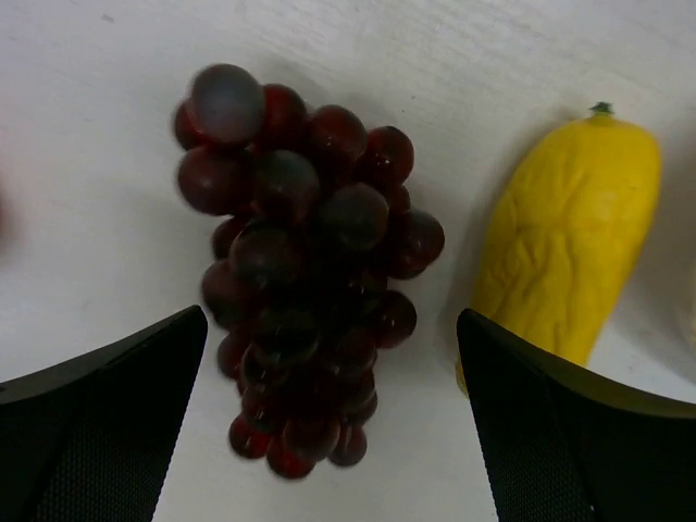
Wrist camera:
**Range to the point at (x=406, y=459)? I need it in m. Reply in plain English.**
The estimated depth of the point at (x=406, y=459) from the camera is 0.241 m.

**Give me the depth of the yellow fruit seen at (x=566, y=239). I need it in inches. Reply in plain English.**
The depth of the yellow fruit seen at (x=566, y=239) is 5.1 in.

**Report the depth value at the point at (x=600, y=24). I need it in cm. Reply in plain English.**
From the viewpoint of this photo, the point at (x=600, y=24) is 13.6 cm away.

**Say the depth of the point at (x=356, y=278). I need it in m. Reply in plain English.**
Looking through the camera, the point at (x=356, y=278) is about 0.137 m away.

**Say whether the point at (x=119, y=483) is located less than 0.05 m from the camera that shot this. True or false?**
false

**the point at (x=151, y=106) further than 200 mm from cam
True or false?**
false

